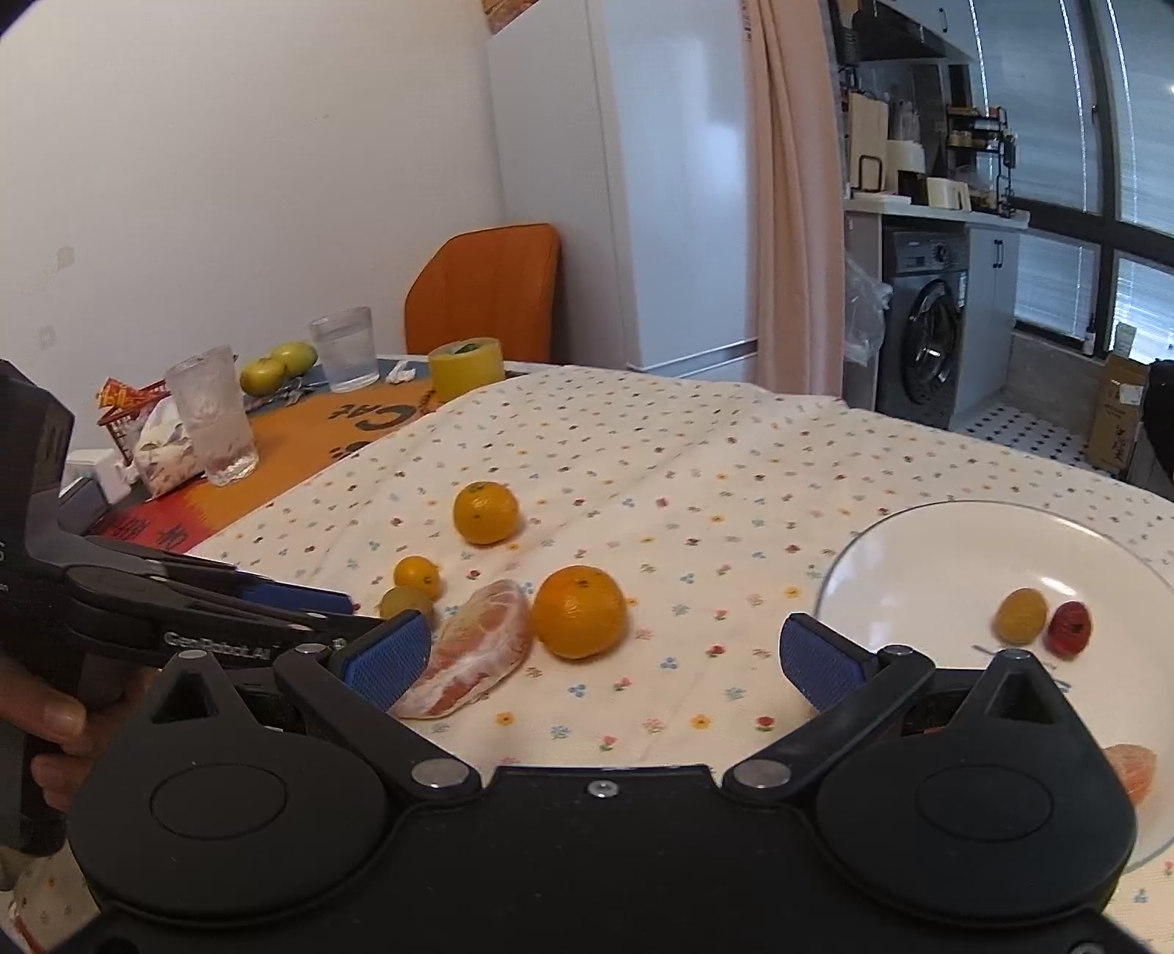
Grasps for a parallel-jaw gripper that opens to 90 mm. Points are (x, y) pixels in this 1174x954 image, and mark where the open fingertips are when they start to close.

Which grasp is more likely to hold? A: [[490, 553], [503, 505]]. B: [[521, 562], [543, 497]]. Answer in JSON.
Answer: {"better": "A", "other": "slips"}

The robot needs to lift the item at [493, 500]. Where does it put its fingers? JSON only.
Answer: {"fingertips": [[432, 534], [549, 517]]}

